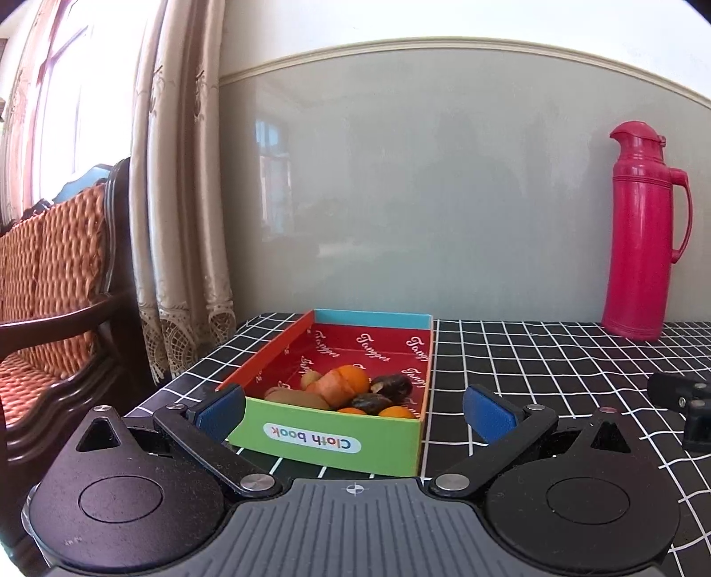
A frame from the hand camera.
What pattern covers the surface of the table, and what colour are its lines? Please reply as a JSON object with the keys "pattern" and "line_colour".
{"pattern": "grid", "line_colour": "white"}

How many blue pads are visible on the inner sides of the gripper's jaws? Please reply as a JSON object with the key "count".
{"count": 2}

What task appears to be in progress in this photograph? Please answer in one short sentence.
The gripper appears to be handling an open box of produce or the items inside it.

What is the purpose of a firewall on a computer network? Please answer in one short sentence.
A firewall monitors network traffic and blocks connections that its rules do not permit.

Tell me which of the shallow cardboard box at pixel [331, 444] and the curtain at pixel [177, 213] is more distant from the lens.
curtain

